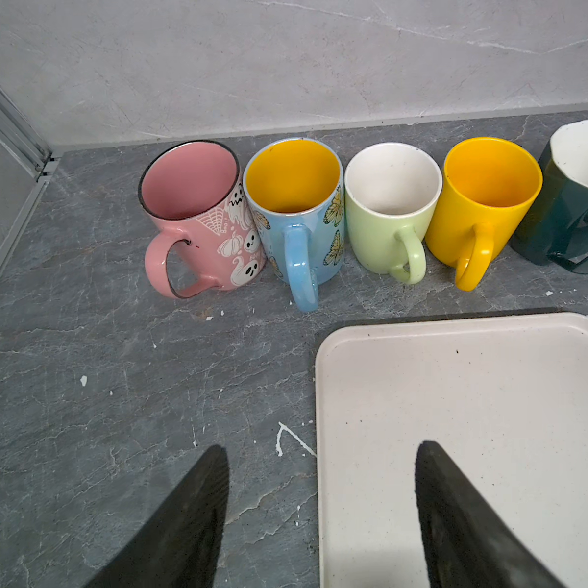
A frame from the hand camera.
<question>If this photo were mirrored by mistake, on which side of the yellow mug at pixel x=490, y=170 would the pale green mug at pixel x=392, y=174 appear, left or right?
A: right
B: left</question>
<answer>A</answer>
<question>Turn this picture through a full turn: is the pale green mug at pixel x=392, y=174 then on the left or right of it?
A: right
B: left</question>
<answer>A</answer>
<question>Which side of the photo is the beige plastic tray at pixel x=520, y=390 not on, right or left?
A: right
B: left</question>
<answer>B</answer>
